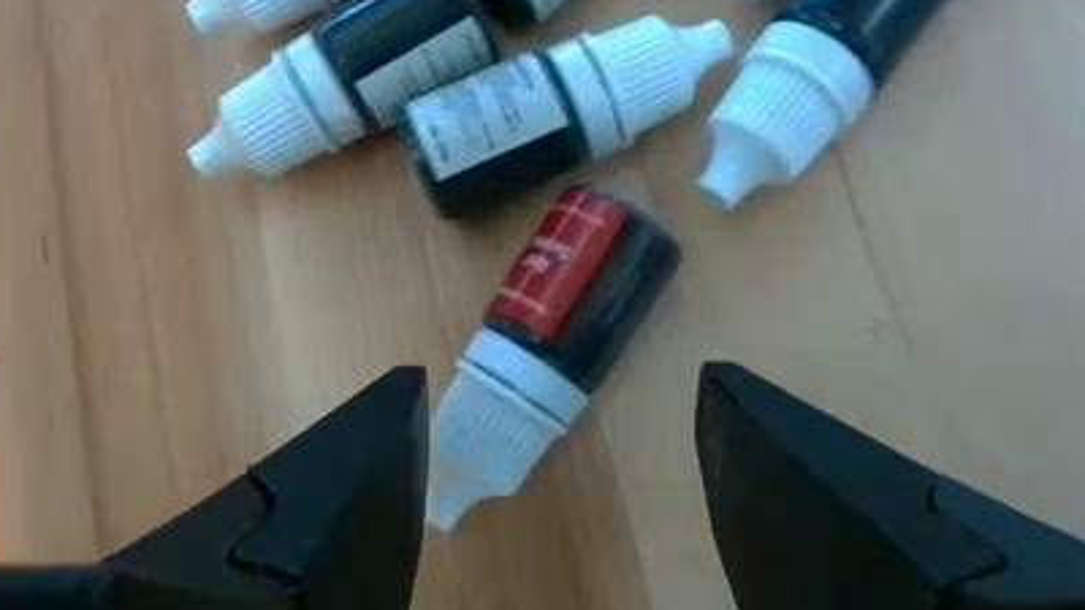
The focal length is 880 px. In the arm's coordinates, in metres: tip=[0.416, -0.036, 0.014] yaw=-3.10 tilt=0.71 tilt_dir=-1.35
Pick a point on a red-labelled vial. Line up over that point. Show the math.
Red-labelled vial: pixel (549, 296)
Going straight down, the gripper lands at: (570, 409)
Error right in the image ≈ -0.001 m
Error up in the image ≈ 0.014 m
Image right, in the arm's axes = (cos(yaw), sin(yaw)) = (cos(-3.10), sin(-3.10)) = (-0.999, -0.042)
Image up, in the arm's axes = (-sin(yaw), cos(yaw)) = (0.042, -0.999)
Move = error right × image right + error up × image up = -0.001 × (-0.999, -0.042) + 0.014 × (0.042, -0.999) = (0.002, -0.014) m
New position = tip + move = (0.416, -0.036) + (0.002, -0.014) = (0.418, -0.050) m
Distance to move = √(0.002² + (-0.014)²) = 0.014 m
Lined up to begin with (within 0.02 m)? 0.014 < 0.02, so yes
